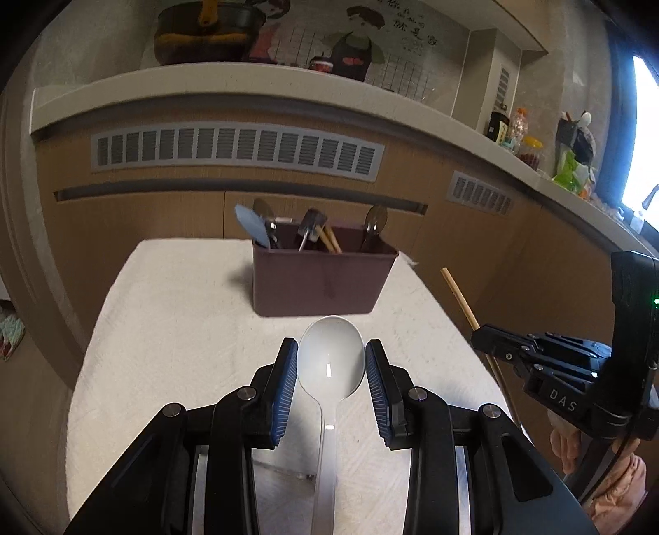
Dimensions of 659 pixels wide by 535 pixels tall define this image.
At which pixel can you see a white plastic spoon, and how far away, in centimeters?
(330, 362), 12.6 centimeters

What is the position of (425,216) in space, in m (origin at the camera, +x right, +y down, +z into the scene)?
(0.225, -0.147, 0.561)

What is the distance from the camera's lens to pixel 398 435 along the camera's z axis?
0.199 feet

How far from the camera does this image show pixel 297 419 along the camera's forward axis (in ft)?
0.730

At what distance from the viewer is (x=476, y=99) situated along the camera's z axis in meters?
0.756

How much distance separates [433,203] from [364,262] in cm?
34.2

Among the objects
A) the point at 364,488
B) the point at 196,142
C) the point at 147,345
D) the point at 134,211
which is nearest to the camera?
the point at 364,488

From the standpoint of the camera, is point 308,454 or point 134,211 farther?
point 134,211

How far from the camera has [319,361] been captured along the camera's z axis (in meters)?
0.126

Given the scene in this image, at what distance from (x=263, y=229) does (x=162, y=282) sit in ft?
0.621

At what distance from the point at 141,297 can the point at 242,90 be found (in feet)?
1.146

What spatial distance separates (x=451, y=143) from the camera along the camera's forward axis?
435 millimetres

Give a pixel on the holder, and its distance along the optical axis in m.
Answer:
(321, 280), 0.312 m

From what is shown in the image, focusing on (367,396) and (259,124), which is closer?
(367,396)

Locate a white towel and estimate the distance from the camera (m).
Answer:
(177, 321), 0.279 m

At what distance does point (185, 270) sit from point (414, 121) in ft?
1.591

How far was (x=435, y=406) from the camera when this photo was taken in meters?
0.065

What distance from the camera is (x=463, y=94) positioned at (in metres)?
0.823

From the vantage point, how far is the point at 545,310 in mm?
563

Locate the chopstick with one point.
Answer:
(459, 298)

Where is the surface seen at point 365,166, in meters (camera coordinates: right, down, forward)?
(0.069, -0.218, 0.457)
